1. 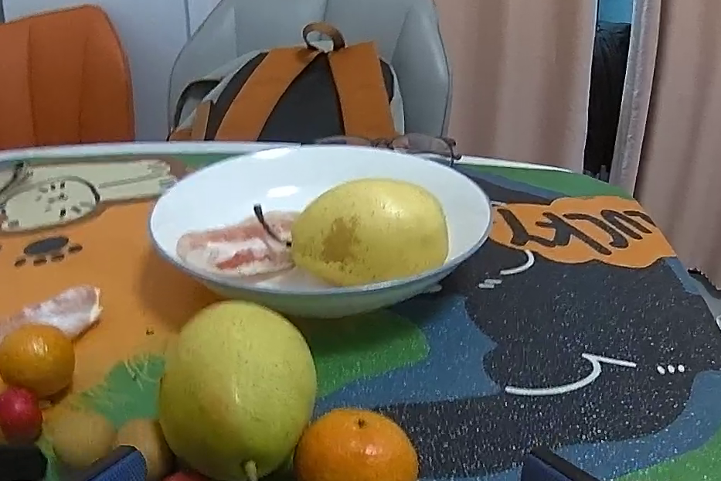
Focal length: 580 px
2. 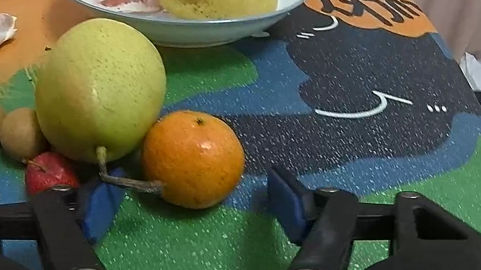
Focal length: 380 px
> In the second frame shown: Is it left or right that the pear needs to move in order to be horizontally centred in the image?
right
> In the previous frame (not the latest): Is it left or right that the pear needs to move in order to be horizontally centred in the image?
right
